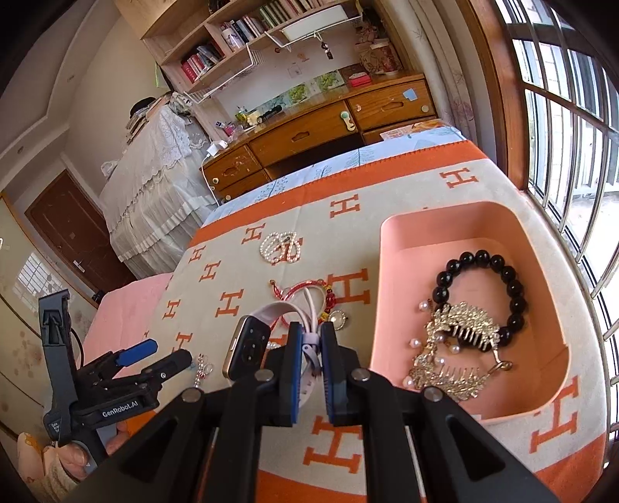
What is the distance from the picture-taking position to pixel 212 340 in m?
0.284

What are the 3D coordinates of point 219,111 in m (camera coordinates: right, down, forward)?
(-0.602, -1.025, 1.235)

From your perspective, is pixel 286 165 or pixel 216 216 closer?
pixel 216 216

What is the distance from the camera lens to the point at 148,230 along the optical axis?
55.33 inches

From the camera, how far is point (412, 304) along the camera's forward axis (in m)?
0.190

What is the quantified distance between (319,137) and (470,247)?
0.894 metres

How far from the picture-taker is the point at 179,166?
45.17 inches

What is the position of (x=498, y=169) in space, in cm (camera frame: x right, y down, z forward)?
(26.6, -13.8, 23.4)

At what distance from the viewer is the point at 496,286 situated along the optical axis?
0.155 metres

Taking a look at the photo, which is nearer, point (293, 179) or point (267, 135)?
point (293, 179)

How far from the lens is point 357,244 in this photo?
0.274m

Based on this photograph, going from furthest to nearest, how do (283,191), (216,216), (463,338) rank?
(216,216) → (283,191) → (463,338)

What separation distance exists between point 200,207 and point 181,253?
0.461m

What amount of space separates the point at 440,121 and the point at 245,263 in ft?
2.572

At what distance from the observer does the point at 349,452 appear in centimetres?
13.4

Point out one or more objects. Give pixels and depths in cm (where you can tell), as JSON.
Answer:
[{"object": "pink box", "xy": [398, 248], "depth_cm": 23.0}, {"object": "black bead bracelet", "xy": [510, 286]}, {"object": "smartwatch", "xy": [247, 350]}]

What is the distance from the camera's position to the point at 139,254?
1624 millimetres

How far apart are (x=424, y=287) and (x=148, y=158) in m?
1.661
